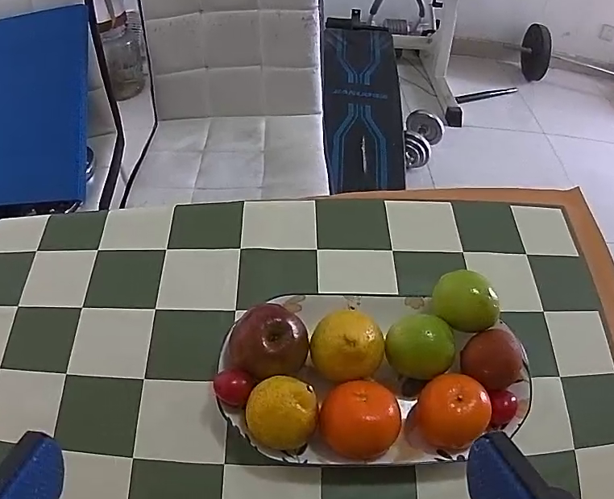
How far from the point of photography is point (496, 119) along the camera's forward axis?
1921 mm

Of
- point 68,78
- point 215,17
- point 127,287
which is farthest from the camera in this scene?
point 215,17

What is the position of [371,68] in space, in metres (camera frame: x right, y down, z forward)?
(0.246, -0.666, 1.731)

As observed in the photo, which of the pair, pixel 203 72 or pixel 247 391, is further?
pixel 203 72

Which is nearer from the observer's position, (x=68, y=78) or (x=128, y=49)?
(x=68, y=78)

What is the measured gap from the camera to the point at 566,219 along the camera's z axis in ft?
1.843

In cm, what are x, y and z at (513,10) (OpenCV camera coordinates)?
(102.5, -117.9, 207.0)

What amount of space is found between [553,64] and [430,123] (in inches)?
46.30

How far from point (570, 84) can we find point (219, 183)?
6.851 ft

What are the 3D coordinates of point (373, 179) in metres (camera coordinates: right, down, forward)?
(0.204, -0.214, 1.490)

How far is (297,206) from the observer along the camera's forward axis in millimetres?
555

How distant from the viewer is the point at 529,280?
502 millimetres

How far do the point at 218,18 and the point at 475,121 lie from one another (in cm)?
126.7

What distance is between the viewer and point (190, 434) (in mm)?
390

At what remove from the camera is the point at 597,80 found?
2.285 m

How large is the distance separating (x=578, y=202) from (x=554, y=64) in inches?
85.17

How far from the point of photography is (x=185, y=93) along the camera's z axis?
1.098 metres

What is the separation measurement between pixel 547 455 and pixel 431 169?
4.624 feet

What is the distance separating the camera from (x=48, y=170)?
91.3 cm

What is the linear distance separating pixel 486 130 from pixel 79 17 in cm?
154.7

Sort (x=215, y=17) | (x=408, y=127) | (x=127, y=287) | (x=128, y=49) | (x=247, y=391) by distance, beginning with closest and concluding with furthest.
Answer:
(x=247, y=391) < (x=127, y=287) < (x=215, y=17) < (x=408, y=127) < (x=128, y=49)

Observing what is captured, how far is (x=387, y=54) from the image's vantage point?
1786 mm

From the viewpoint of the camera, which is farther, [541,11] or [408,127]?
[541,11]
